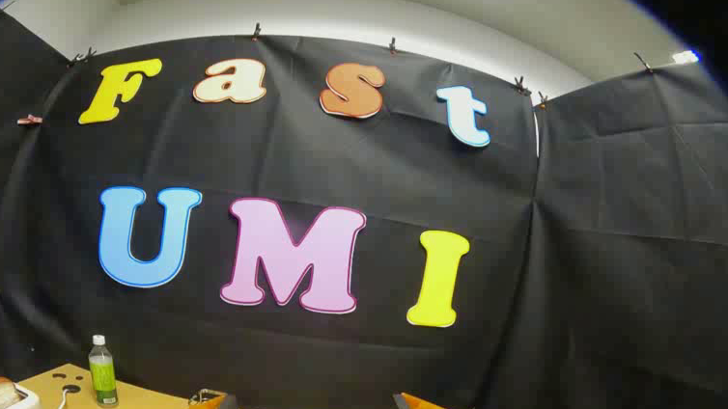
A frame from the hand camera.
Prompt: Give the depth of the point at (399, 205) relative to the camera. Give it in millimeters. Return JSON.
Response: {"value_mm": 905}

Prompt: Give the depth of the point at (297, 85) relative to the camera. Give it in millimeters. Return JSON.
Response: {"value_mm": 949}

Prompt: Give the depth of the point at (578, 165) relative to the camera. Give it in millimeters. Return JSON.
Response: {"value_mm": 958}

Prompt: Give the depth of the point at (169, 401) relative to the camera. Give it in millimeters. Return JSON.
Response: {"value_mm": 546}

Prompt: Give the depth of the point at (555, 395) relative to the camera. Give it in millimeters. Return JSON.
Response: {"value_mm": 655}

